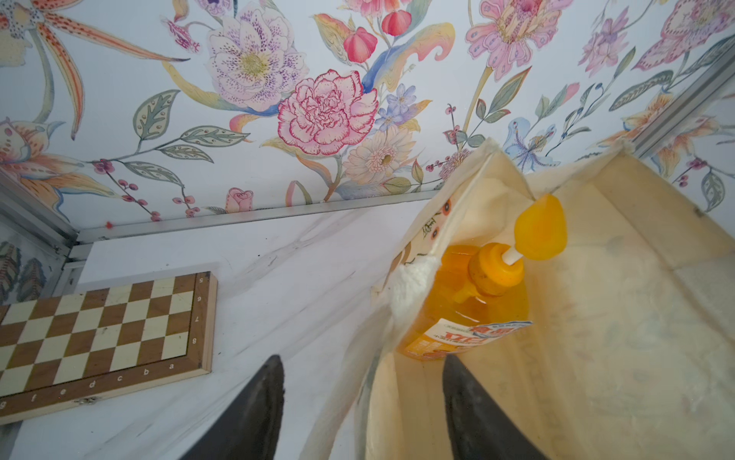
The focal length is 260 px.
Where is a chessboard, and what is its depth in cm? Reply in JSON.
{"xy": [88, 347], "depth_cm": 29.9}
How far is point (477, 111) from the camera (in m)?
0.463
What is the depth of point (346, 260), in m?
0.438
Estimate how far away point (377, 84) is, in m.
0.376
